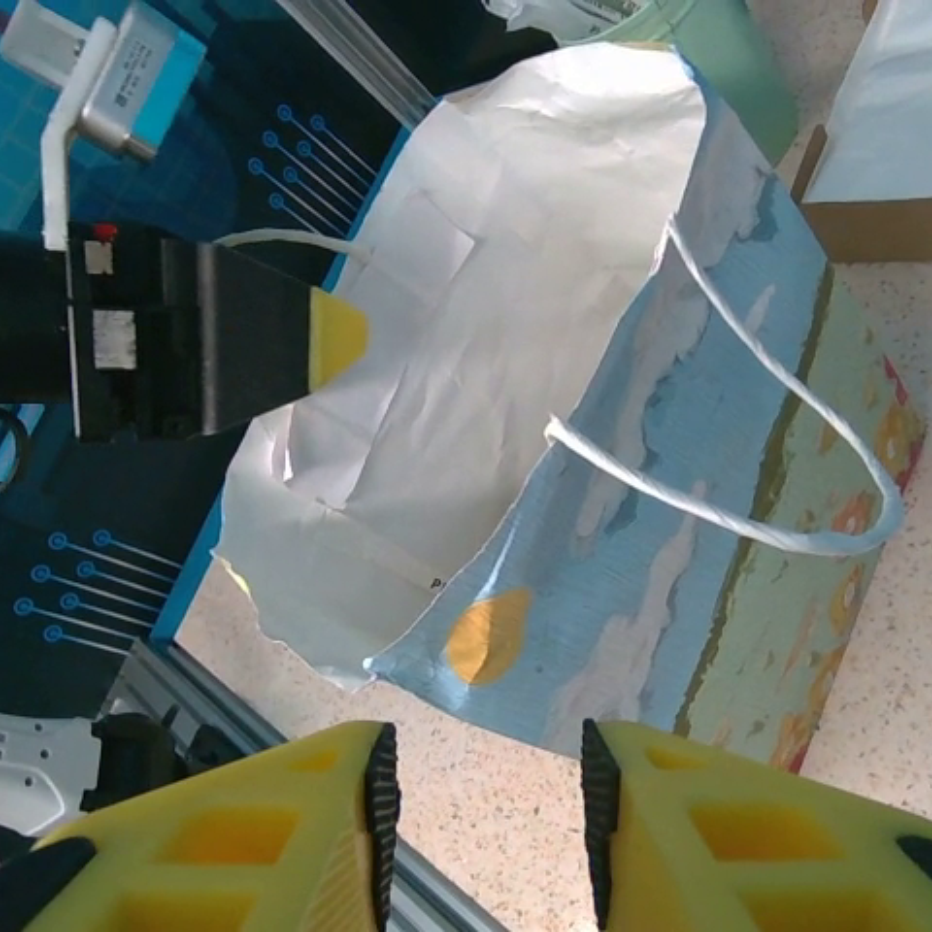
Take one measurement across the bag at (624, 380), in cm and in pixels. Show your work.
Actual size ≈ 20.1 cm
Endpoints: (447, 709), (753, 143)
Size in pixels = sqrt((753 - 447)^2 + (709 - 143)^2) = 643 px
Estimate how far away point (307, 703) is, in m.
0.616
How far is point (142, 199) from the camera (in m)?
0.788
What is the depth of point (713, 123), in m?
0.219
